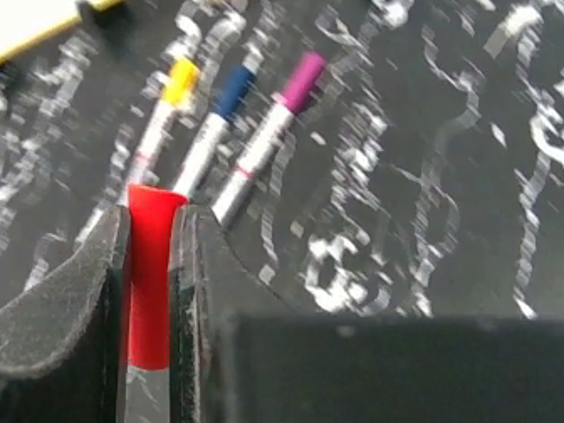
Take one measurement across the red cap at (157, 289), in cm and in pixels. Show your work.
True size ≈ 4.0 cm
Edge pixels: (157, 188), (157, 368)
Apparent size = 368 - 188 = 180 px
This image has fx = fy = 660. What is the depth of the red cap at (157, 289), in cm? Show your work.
Depth = focal length × true size / apparent size = 660 × 4.0 / 180 = 14.7 cm
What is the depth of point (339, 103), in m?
0.403
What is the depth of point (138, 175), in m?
0.457
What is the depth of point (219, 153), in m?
0.435
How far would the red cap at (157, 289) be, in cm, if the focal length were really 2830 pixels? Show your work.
Depth = focal length × true size / apparent size = 2830 × 4.0 / 180 = 62.9 cm
